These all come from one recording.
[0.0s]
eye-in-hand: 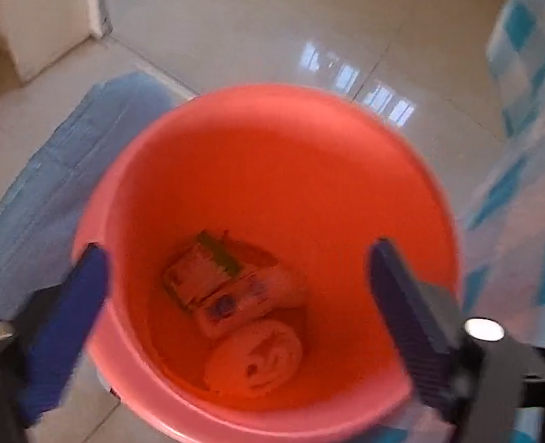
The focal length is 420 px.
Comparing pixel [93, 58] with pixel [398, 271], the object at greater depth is pixel [93, 58].
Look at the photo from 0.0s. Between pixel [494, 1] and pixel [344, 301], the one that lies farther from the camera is pixel [494, 1].
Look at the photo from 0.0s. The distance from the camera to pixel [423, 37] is forty-five inches.
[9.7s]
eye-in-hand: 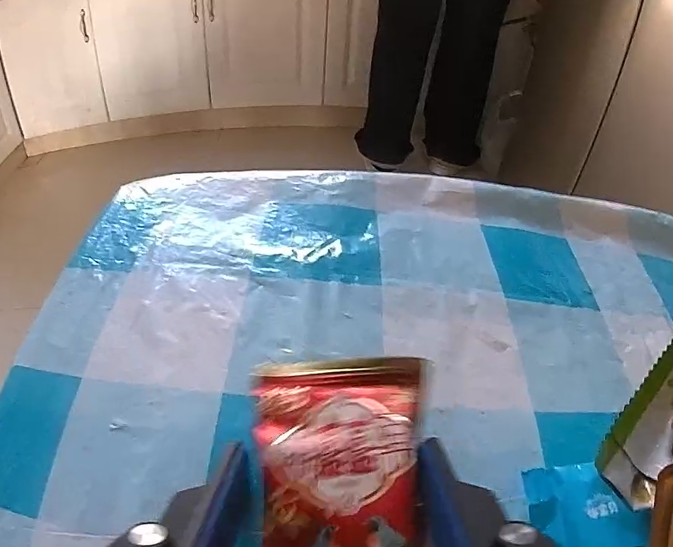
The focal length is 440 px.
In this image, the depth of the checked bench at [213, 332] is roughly six inches.
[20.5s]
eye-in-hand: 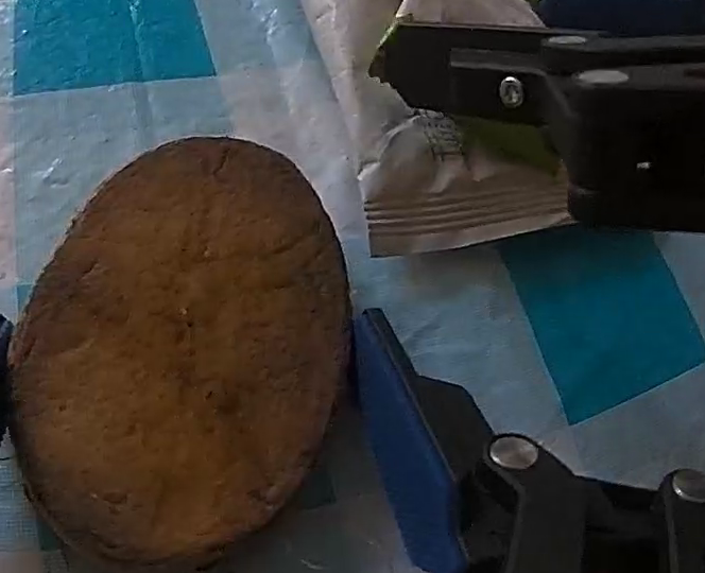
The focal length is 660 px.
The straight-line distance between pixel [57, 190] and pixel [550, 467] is five inches.
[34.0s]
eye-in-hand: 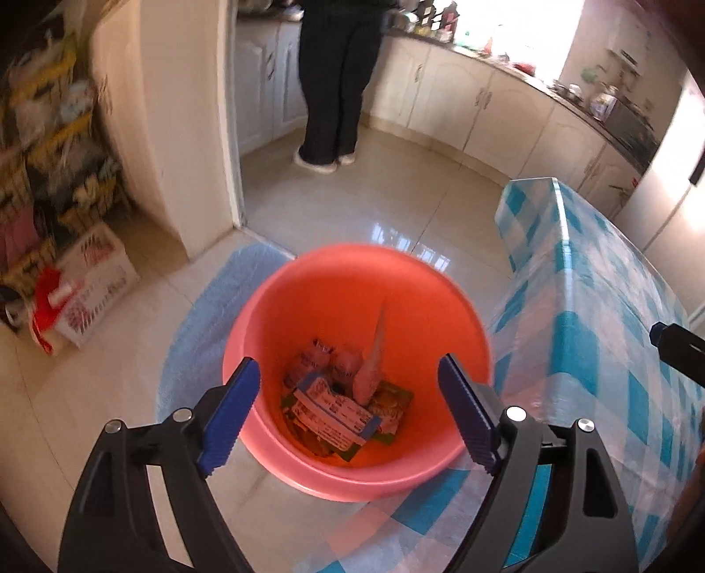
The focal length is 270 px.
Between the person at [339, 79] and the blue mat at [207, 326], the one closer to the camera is the blue mat.
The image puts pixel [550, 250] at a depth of nine inches.
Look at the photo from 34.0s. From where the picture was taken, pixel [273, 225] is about thirty-nine inches away.
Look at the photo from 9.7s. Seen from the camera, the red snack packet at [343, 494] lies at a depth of four inches.
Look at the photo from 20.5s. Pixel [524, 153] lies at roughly six inches from the camera.
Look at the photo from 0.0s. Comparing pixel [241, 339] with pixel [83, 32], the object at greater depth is pixel [83, 32].
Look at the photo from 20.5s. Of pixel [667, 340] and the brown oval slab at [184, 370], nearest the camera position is the brown oval slab at [184, 370].
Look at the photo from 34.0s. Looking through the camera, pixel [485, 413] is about three inches away.
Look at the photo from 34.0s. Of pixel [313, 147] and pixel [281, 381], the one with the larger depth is pixel [313, 147].
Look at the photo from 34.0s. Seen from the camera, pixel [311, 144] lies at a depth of forty-four inches.
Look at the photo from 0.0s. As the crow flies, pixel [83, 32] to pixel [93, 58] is three inches.
